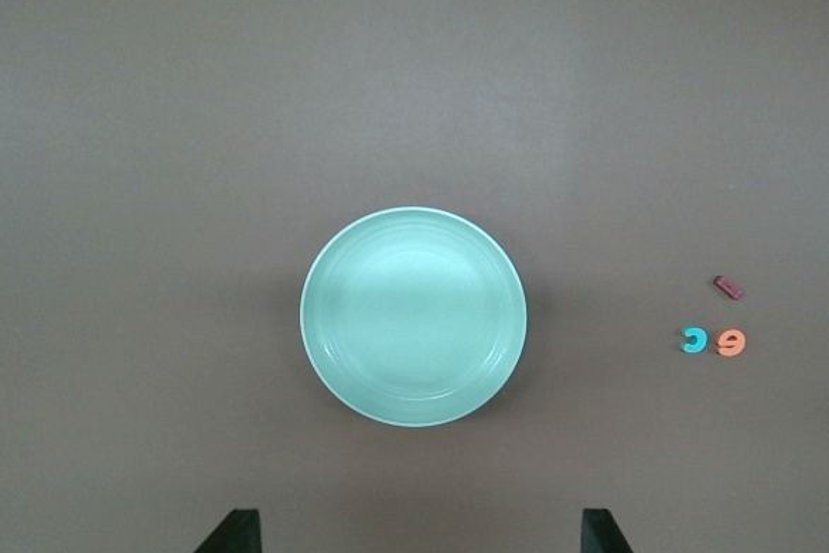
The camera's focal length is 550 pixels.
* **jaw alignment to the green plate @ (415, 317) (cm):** left 2.8, up 3.0
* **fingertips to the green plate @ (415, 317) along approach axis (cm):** 34.1
